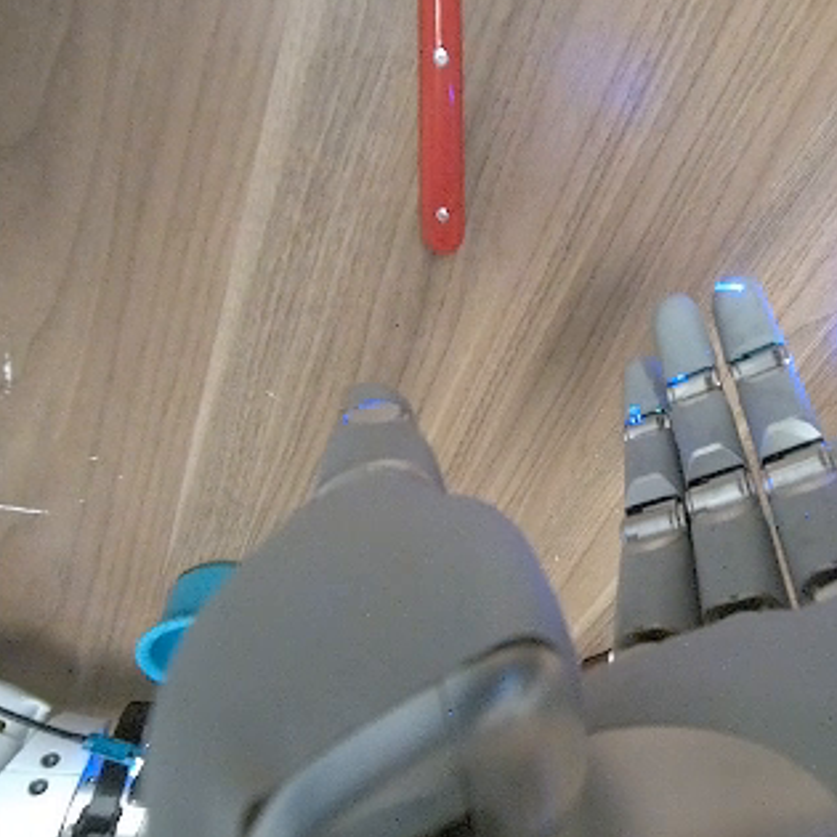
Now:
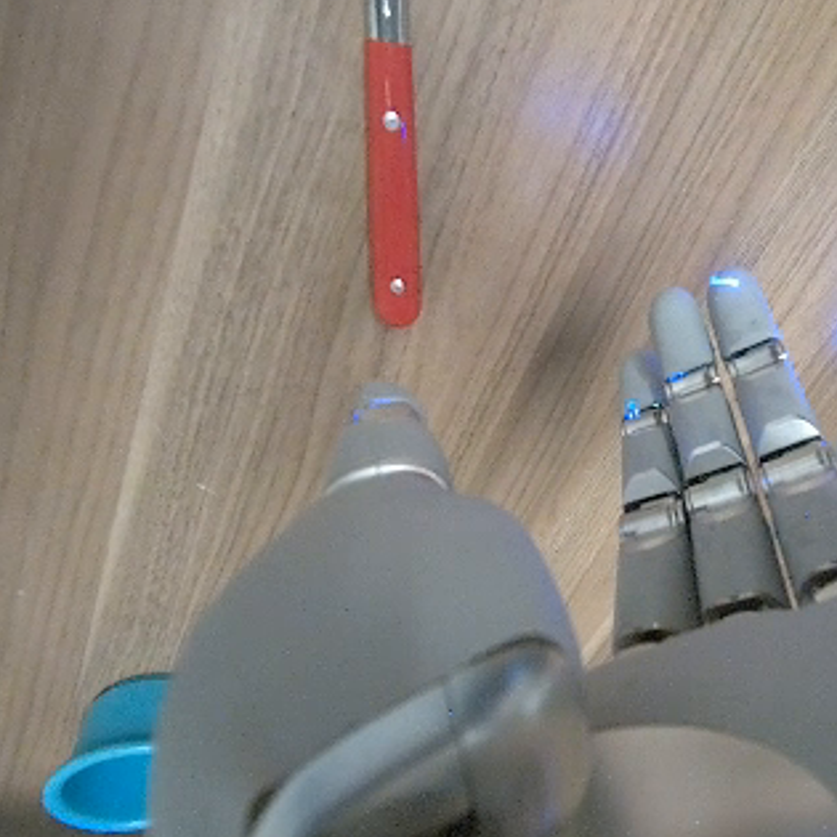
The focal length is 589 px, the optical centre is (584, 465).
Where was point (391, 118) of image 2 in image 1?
[441, 54]
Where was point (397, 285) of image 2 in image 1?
[442, 214]
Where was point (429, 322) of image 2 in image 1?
[471, 252]
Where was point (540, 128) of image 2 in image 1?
[579, 67]
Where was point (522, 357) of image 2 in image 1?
[557, 291]
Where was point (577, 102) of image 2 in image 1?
[615, 42]
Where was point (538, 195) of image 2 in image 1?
[575, 133]
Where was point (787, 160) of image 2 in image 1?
[825, 104]
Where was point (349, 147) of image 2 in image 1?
[403, 83]
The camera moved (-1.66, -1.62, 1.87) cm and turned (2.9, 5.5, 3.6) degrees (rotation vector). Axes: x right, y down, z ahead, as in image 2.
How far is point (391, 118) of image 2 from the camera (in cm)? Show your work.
Match in image 1: (441, 54)
Lens distortion: small, but non-square pixels can throw off triangulation
Depth by eye ≈ 18.9 cm
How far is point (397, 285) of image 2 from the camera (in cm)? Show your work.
Match in image 1: (442, 214)
Lens distortion: small, but non-square pixels can throw off triangulation
Depth by eye ≈ 21.5 cm
